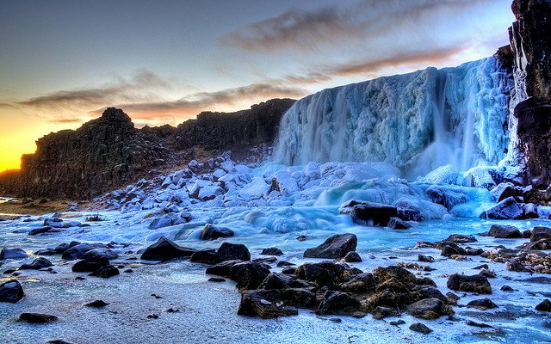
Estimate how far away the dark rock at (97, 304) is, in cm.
379.5
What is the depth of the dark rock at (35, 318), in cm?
328.5
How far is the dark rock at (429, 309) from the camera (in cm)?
332.4
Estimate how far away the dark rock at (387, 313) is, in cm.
335.2
